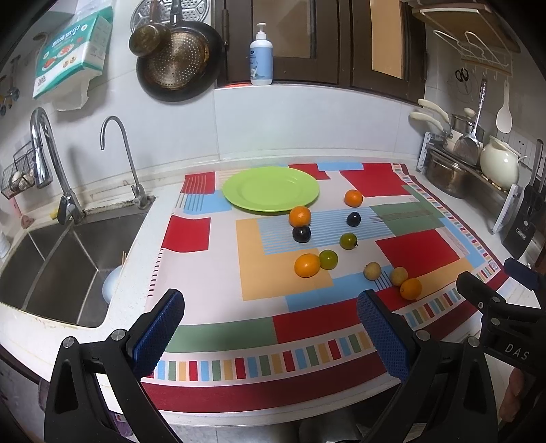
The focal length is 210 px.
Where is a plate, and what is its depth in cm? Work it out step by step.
Position in the image: (268, 188)
Edge pixels: (222, 189), (319, 189)
Apparent size = 319 - 222 = 97 px
Actual size: about 22.0 cm
Distance = focal length * actual size / apparent size = 210 * 22.0 / 97 = 47.6 cm
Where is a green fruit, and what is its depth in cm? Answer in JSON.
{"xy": [328, 257], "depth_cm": 29.0}
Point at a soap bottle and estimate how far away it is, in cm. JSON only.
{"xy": [256, 74], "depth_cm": 42.5}
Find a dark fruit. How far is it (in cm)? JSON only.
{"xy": [302, 232], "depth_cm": 33.5}
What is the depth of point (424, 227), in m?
0.376
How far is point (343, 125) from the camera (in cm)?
53.7
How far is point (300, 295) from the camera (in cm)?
26.8
